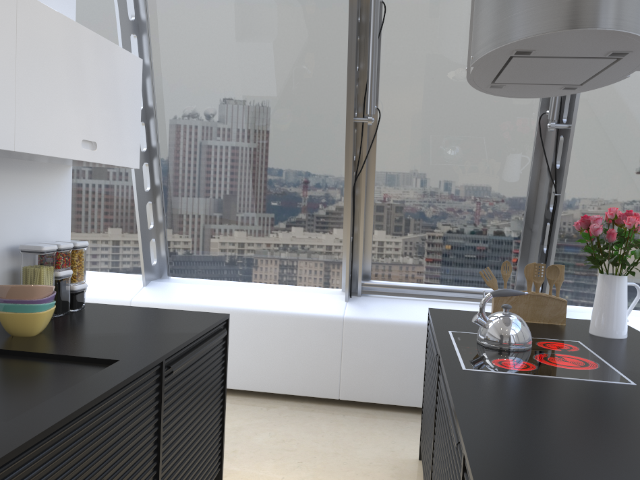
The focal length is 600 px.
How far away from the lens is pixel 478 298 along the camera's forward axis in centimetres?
431

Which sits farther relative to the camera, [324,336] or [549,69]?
[324,336]

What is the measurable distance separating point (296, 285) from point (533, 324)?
2.09 metres

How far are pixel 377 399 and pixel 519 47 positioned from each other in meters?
2.74

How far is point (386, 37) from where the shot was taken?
3939 mm

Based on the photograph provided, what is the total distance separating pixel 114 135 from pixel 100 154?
0.49 ft

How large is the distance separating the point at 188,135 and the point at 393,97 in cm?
150

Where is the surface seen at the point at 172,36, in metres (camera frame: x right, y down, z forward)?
(-1.02, -1.41, 4.14)

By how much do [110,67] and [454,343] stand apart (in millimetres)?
1842

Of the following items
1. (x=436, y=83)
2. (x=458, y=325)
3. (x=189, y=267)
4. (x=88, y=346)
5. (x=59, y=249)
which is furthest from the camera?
(x=189, y=267)

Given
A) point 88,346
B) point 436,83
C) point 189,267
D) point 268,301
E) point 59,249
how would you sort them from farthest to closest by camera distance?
point 189,267 → point 268,301 → point 436,83 → point 59,249 → point 88,346

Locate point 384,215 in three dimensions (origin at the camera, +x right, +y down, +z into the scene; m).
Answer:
(0.46, -0.18, 4.35)

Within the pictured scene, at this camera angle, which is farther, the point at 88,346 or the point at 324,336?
the point at 324,336

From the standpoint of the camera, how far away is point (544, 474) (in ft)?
4.17

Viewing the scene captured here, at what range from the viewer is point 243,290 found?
14.6 feet

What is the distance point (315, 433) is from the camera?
363 cm

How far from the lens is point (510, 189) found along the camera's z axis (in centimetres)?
415

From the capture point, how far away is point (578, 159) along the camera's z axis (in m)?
4.02

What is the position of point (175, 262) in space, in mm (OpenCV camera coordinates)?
(-1150, 179, 4730)

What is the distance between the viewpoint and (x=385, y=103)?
4079 mm

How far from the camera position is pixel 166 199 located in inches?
180

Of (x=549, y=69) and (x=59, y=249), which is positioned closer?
(x=549, y=69)

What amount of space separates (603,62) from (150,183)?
327 cm
